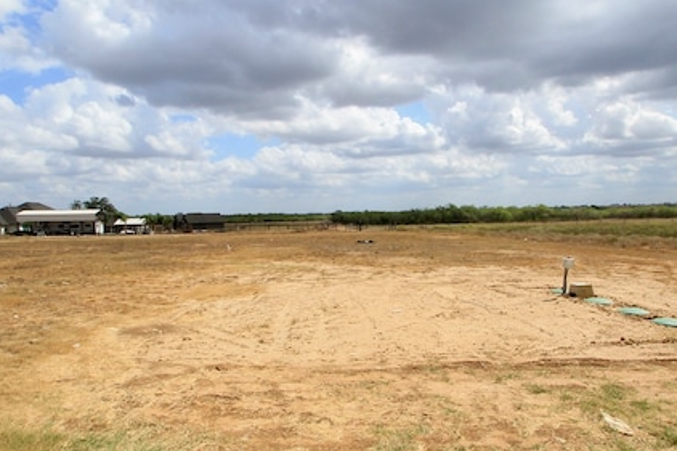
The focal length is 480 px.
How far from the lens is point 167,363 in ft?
19.8

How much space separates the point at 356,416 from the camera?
433 centimetres

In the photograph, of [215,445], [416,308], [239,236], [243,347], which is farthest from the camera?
[239,236]

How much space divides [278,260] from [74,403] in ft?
50.3

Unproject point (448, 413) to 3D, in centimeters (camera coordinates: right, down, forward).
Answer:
(100, 171, 436)

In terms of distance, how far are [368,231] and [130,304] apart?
43.4 m

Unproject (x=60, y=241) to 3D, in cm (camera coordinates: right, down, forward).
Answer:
(-2398, 142, 4096)

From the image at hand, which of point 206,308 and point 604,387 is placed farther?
point 206,308

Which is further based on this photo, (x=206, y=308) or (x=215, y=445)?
(x=206, y=308)

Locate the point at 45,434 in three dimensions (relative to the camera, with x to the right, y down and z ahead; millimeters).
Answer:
(-2419, 1726, 3899)

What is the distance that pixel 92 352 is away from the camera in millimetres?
6467

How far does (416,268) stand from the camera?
16374 mm

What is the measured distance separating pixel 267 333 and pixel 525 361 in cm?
389

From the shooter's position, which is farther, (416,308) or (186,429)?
(416,308)

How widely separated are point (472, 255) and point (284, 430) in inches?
717

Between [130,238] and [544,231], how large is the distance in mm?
38070

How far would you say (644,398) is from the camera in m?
4.68

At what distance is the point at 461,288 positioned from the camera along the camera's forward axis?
11932 mm

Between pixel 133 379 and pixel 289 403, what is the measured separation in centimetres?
195

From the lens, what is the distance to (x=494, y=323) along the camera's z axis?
26.5 ft

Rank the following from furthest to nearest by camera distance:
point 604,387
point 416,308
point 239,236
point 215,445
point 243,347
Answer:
point 239,236 → point 416,308 → point 243,347 → point 604,387 → point 215,445

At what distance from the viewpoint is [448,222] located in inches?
3035

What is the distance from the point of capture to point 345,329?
785cm
